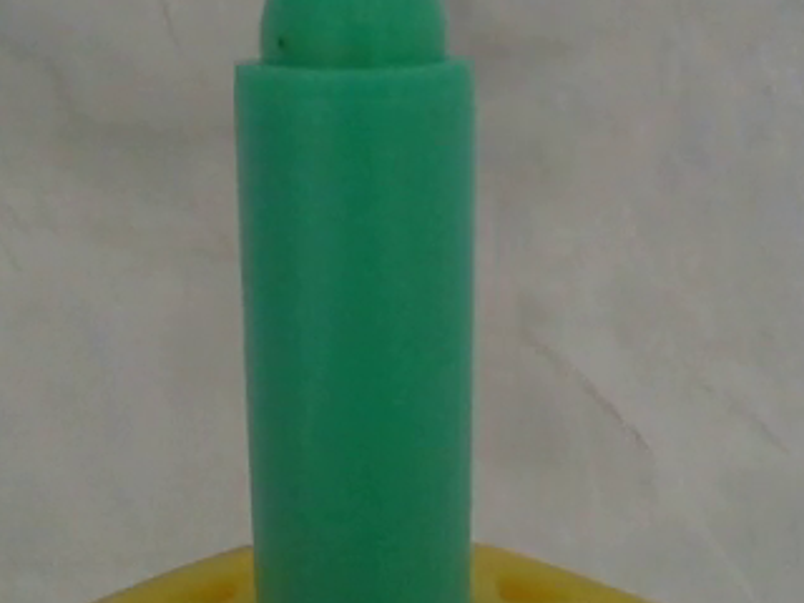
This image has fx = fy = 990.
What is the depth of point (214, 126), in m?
0.130
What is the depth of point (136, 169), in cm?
13.0
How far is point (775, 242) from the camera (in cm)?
13.1
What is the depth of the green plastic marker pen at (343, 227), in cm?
5.6
